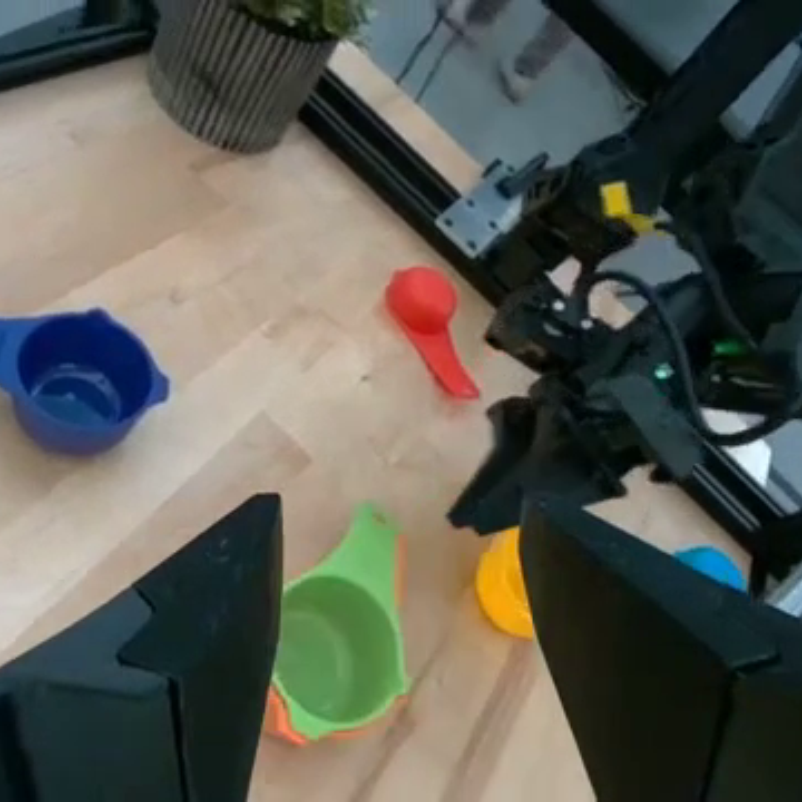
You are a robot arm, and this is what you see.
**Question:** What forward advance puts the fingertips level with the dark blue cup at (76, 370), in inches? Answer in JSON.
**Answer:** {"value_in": 12.3}

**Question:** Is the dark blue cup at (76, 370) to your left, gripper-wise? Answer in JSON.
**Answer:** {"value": true}

